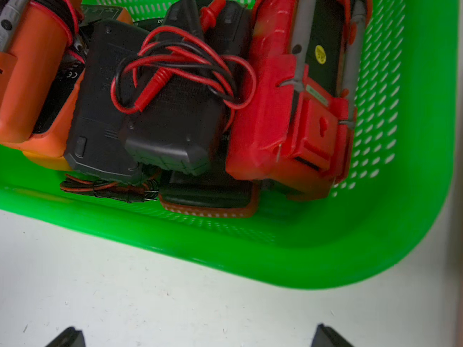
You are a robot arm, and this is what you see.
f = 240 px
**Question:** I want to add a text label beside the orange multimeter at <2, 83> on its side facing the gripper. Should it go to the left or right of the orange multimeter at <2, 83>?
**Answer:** Right

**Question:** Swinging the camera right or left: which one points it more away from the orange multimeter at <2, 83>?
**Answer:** Right

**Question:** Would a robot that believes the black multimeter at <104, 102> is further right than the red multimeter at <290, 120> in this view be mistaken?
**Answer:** Yes

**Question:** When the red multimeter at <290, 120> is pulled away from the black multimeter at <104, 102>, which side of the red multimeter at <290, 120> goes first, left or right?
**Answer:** Right

